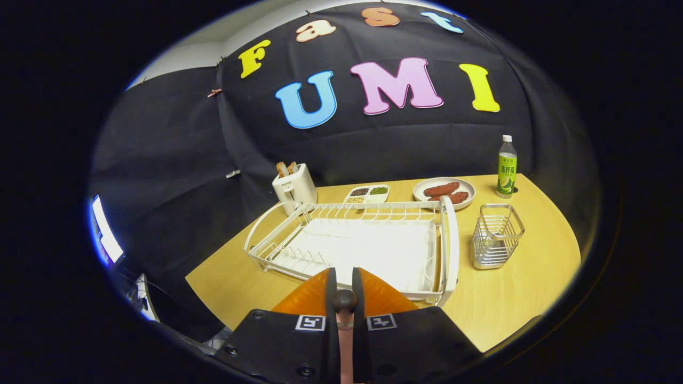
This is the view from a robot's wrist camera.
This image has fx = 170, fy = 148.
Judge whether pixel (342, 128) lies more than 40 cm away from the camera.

Yes

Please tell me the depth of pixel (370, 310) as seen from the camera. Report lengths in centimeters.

7.8 cm from the camera.

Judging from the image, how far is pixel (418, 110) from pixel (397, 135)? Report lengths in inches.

They're about 6.2 in apart.

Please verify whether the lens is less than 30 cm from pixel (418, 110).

No

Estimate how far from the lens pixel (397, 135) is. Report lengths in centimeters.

Approximately 64.7 cm.

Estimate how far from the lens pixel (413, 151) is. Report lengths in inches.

Approximately 26.0 in.

